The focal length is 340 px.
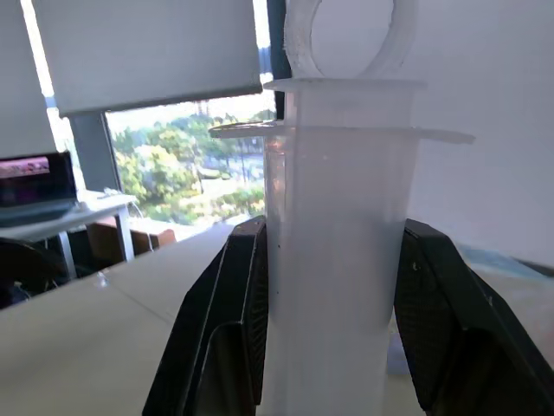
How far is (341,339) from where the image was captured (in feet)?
0.279

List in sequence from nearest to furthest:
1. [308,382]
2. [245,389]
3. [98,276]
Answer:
[245,389] < [308,382] < [98,276]

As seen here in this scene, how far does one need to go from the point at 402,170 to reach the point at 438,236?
0.055 feet

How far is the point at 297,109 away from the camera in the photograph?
7.3cm

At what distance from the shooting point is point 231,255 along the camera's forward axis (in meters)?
0.076

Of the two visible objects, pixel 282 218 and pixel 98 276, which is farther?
pixel 98 276

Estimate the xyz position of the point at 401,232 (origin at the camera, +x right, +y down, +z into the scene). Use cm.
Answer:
(3.1, 0.6, 8.2)

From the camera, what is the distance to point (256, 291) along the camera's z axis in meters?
0.072

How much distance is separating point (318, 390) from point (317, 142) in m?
0.065

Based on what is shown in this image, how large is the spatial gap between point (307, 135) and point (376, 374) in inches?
2.65

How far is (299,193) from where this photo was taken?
0.077 m

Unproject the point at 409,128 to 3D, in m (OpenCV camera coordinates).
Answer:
(0.029, -0.017, 0.074)

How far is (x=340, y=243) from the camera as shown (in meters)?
0.079

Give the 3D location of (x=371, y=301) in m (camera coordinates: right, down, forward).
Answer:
(0.024, 0.023, 0.083)

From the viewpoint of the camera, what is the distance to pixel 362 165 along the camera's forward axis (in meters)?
0.074

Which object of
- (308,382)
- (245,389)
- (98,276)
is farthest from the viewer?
(98,276)

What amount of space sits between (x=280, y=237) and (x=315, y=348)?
0.100 feet

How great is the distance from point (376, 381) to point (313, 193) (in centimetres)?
5.8

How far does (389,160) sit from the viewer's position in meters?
0.075

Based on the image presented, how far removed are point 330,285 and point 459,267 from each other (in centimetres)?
2.8

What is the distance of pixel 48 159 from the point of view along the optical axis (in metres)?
1.029

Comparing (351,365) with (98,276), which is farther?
(98,276)

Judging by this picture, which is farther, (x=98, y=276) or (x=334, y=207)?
(x=98, y=276)
